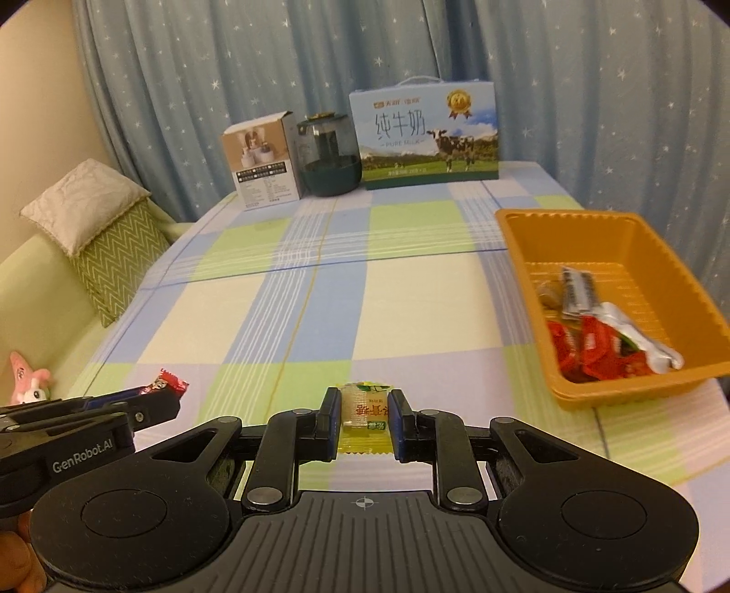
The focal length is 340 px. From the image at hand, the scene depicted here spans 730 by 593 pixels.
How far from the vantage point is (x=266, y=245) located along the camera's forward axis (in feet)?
1.777

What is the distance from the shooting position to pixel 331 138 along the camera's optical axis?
59.6 centimetres

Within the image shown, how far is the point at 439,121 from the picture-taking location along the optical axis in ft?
1.820

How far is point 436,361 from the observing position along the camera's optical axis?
31.1 centimetres

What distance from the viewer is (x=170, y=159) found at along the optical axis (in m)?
1.183

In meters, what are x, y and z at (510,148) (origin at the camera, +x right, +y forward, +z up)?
(0.361, 0.721, 0.412)

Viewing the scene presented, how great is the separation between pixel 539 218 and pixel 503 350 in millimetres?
180

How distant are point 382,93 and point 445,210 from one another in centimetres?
25.4

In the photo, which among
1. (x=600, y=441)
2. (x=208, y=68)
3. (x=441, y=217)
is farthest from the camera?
(x=208, y=68)

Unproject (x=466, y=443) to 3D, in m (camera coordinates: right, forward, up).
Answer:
(0.025, 0.077, -0.031)

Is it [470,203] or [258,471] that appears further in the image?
[470,203]

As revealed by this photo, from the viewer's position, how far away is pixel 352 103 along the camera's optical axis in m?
0.546

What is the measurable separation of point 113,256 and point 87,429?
1253 millimetres

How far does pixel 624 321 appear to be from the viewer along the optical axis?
267mm

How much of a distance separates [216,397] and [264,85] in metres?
0.948

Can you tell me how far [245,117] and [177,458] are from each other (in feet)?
3.783

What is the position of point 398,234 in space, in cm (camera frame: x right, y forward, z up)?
(5.1, 49.6, 12.0)

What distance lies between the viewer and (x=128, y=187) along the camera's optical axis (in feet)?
3.416

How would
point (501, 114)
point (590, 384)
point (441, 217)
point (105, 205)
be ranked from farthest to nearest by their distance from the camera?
point (105, 205), point (501, 114), point (441, 217), point (590, 384)

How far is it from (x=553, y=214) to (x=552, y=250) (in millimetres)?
47

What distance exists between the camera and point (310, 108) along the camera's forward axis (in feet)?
2.774

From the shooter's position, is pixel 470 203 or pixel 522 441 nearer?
pixel 522 441

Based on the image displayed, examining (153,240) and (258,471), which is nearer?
(258,471)
